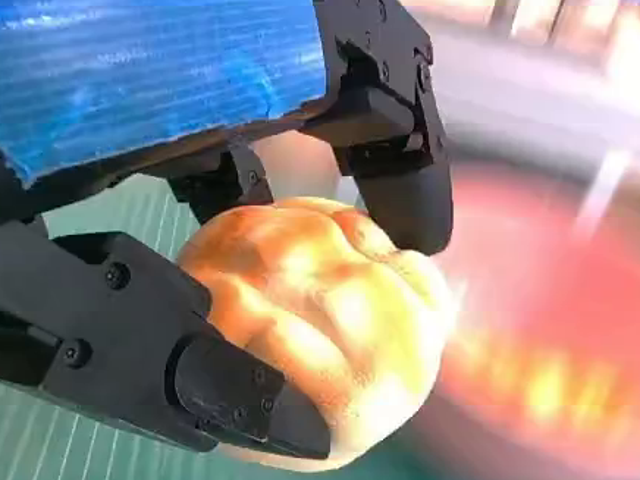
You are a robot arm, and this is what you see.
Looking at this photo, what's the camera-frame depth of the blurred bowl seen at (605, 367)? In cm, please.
approximately 32.3cm
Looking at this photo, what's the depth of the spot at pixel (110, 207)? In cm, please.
approximately 43.8cm
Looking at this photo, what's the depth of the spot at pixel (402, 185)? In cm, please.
approximately 14.2cm
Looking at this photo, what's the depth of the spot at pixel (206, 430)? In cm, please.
approximately 9.3cm
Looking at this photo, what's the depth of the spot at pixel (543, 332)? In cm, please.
approximately 35.5cm
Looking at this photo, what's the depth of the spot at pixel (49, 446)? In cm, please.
approximately 26.3cm
